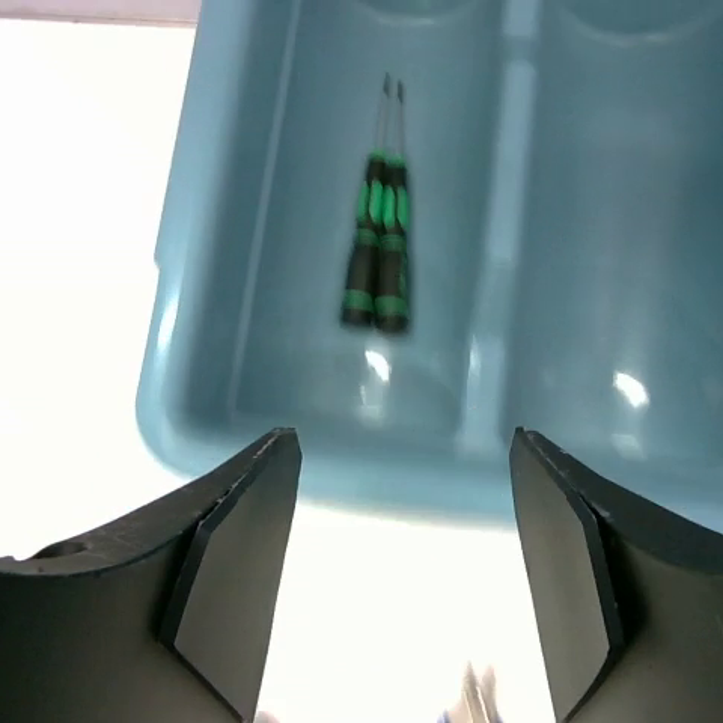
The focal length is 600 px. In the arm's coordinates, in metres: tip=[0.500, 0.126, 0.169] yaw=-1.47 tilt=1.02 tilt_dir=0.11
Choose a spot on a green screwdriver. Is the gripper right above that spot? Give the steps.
Green screwdriver: at (362, 270)
Going straight down, the gripper lands at: (410, 447)
Offset right in the picture ~ -0.025 m
Offset up in the picture ~ 0.091 m
Picture right, in the arm's axes = (cos(yaw), sin(yaw)) = (cos(-1.47), sin(-1.47)) = (0.101, -0.995)
Picture up, in the arm's axes = (-sin(yaw), cos(yaw)) = (0.995, 0.101)
Move = offset right * picture right + offset up * picture up = -0.025 * (0.101, -0.995) + 0.091 * (0.995, 0.101) = (0.088, 0.034) m
Goal = tip + move = (0.500, 0.126) + (0.088, 0.034) = (0.588, 0.160) m
Length of the move = sqrt(0.088**2 + 0.034**2) = 0.094 m
Lined up (within 0.02 m)? 0.094 >= 0.02, so no
